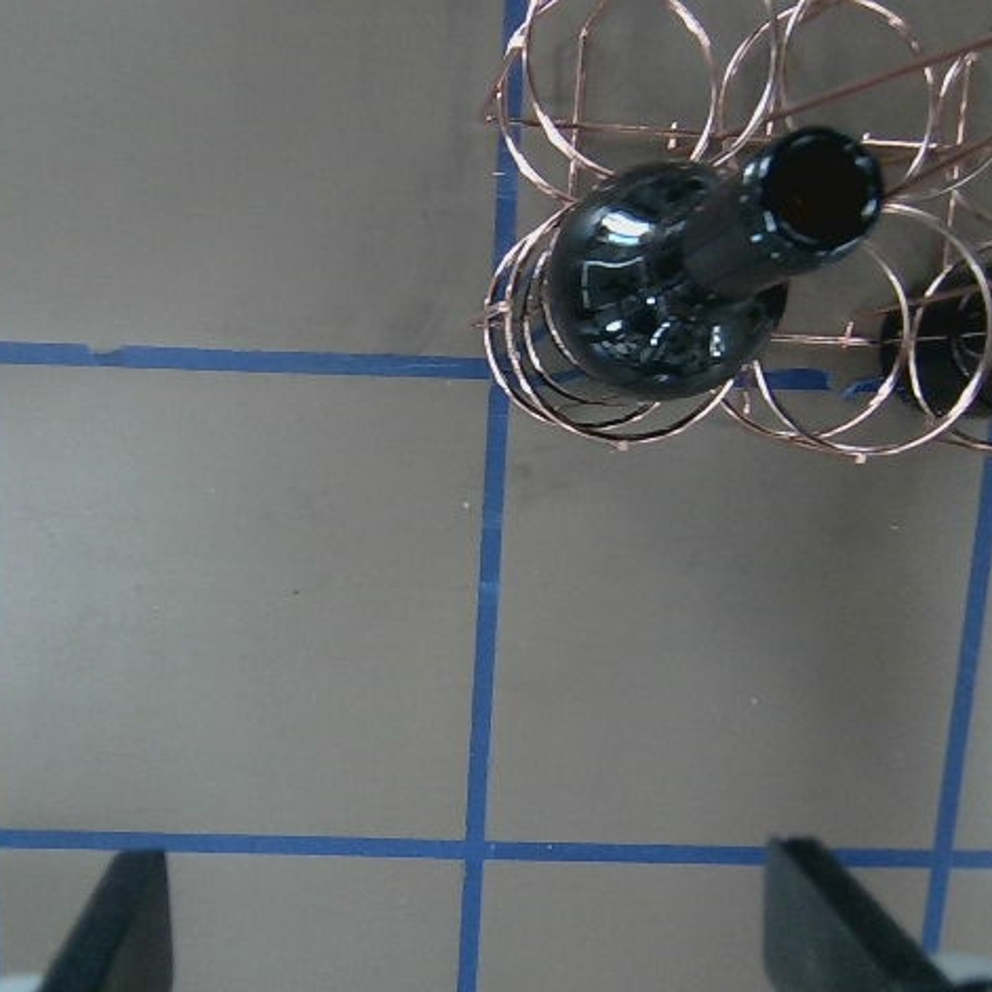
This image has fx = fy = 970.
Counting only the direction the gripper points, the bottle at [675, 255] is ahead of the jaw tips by ten centimetres.
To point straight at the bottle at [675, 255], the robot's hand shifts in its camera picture up.
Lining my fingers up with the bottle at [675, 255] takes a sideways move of six centimetres to the right.
